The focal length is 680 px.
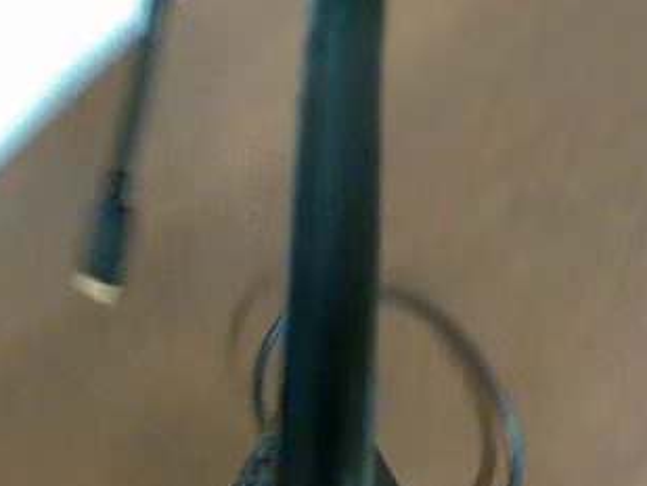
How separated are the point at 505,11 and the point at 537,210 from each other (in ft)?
0.349

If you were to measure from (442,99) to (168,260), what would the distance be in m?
0.207

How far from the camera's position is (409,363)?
37.3 cm

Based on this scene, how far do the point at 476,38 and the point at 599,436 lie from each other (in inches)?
8.26

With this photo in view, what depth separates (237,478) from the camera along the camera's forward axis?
422 millimetres

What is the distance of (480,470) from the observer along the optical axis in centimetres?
35.4

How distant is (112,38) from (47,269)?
17.5 cm

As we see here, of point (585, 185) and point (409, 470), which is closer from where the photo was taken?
point (585, 185)

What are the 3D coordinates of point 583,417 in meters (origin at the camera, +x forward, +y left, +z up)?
(0.332, -0.125, -0.084)

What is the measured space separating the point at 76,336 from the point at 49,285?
45mm

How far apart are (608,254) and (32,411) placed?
0.411 metres

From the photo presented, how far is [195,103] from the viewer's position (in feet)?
1.452

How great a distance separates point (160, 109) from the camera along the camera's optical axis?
1.498 ft

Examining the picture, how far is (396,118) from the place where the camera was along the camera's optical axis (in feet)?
1.239

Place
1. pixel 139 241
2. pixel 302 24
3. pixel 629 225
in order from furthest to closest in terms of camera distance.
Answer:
pixel 139 241 → pixel 302 24 → pixel 629 225

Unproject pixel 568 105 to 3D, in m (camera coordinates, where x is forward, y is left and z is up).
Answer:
(0.337, -0.123, 0.069)

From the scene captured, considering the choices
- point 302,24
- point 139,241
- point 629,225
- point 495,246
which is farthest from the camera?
point 139,241

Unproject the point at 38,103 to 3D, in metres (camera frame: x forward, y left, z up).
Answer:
(0.510, 0.216, 0.106)

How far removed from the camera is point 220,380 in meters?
0.429

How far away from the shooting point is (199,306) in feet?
1.435

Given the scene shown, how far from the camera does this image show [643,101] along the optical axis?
0.321 metres

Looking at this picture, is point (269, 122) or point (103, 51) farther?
point (103, 51)

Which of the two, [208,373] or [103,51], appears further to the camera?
[103,51]
